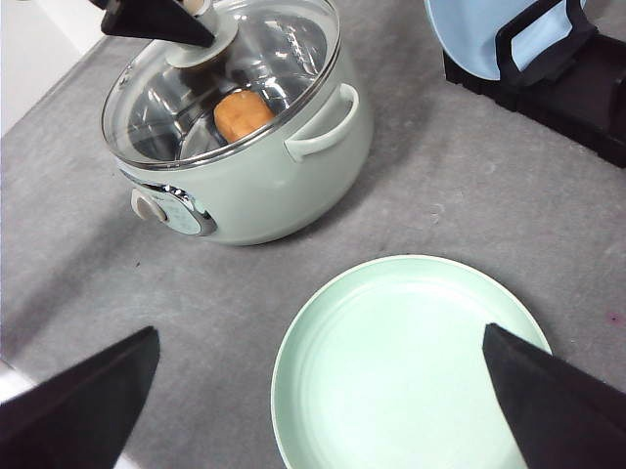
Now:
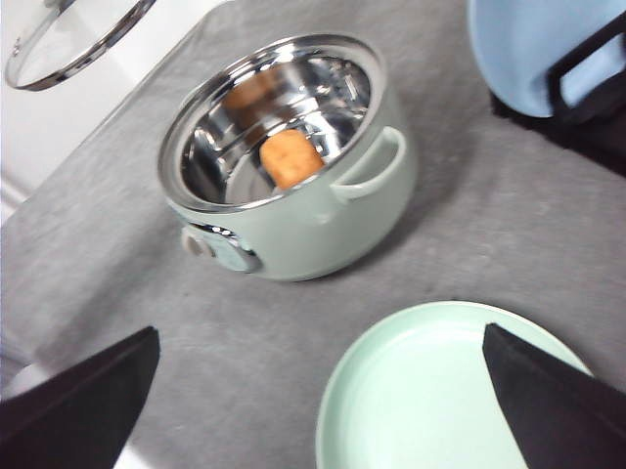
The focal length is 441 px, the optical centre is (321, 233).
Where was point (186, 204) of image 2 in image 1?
[136, 161]
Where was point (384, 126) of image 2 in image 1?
[339, 82]
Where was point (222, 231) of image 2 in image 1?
[174, 190]
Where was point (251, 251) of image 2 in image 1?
[205, 213]
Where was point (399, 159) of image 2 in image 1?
[353, 113]
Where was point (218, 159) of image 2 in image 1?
[172, 123]
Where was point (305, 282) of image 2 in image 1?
[260, 246]
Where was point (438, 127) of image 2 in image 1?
[393, 93]
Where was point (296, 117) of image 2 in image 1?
[253, 82]
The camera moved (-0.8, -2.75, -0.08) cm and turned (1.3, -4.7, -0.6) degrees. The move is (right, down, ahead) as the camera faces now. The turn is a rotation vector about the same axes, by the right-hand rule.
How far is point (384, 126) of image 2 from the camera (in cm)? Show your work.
Same point in image 1: (339, 82)
Lens distortion: small
Corrected for the turn = (339, 82) rotated by (-1.3, 4.7, 0.6) degrees = (377, 92)
Parallax in y = 92 − 126 = -34 px
Pixels from centre = 92 − 233 = -141 px
Depth = (focal length × move down − pixels from centre × move ahead) / parallax = (441 × (-2.75) − (-141) × (-0.08)) / (-34) = (-1212.75 − 11.28) / (-34) = -1224.03 / (-34) = 36.0 cm
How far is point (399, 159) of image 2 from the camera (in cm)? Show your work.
Same point in image 1: (353, 113)
Lens distortion: small
Corrected for the turn = (353, 113) rotated by (-1.3, 4.7, 0.6) degrees = (391, 123)
Parallax in y = 123 − 159 = -36 px
Pixels from centre = 123 − 233 = -110 px
Depth = (focal length × move down − pixels from centre × move ahead) / parallax = (441 × (-2.75) − (-110) × (-0.08)) / (-36) = (-1212.75 − 8.8) / (-36) = -1221.55 / (-36) = 33.9 cm
